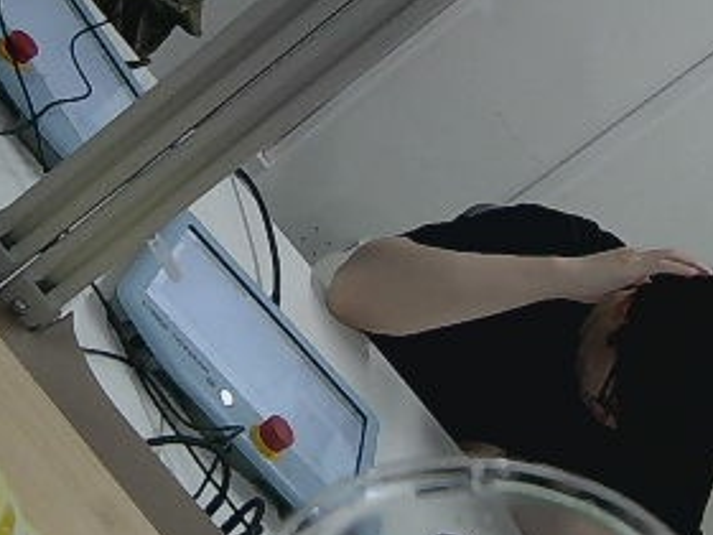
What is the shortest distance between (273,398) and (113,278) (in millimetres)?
180

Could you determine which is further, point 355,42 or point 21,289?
point 21,289

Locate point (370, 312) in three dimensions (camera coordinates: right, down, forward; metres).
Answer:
(0.016, 0.050, 1.355)

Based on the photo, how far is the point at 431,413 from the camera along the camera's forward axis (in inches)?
58.06

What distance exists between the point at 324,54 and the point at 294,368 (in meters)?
0.566

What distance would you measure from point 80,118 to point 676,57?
169.5 cm

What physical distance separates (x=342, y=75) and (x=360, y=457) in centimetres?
58.9

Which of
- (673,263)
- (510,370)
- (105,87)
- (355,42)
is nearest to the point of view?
(355,42)

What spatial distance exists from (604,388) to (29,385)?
0.892 metres

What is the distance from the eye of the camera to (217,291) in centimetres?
108.5

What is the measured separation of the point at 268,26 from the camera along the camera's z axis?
0.593m

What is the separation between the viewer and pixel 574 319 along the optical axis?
1429mm

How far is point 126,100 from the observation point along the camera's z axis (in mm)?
1166

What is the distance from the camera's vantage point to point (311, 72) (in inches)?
23.55

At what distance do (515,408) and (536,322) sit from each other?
10.9cm

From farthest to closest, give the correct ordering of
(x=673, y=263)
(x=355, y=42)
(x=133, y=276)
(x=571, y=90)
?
(x=571, y=90) → (x=673, y=263) → (x=133, y=276) → (x=355, y=42)

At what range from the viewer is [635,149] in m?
2.514

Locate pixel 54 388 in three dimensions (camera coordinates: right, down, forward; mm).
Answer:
(-163, 65, 649)

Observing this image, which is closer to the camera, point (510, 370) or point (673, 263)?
point (673, 263)

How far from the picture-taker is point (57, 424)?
0.615 meters

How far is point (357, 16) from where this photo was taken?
0.586m

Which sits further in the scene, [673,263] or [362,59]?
[673,263]

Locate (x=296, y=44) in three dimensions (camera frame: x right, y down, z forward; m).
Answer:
(-0.031, -0.114, 0.595)
